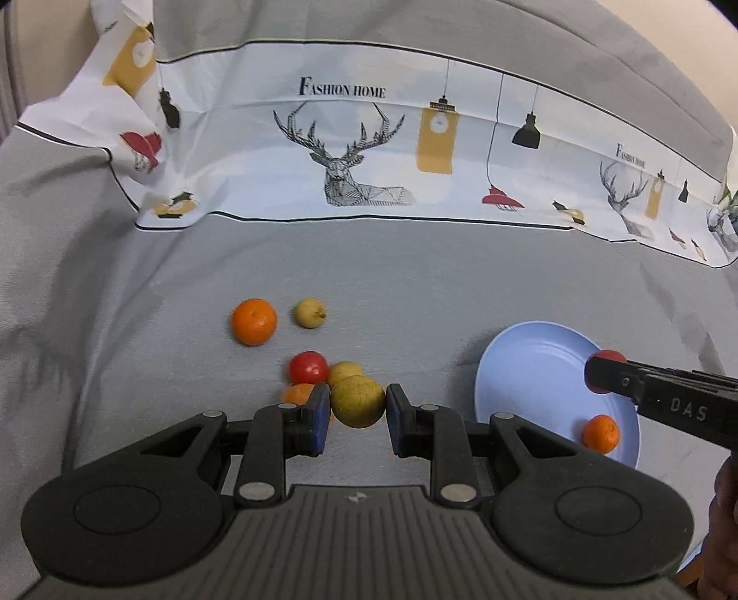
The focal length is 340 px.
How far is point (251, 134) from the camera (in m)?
0.433
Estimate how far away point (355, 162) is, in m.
0.485
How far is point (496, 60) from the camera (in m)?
0.407
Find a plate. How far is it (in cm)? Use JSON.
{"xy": [531, 365], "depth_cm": 30.8}
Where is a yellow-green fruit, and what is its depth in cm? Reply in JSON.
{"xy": [358, 400], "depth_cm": 13.4}
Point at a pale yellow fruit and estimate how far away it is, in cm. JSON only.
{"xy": [310, 313], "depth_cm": 29.4}
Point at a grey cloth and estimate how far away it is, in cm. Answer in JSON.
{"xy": [415, 277], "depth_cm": 36.7}
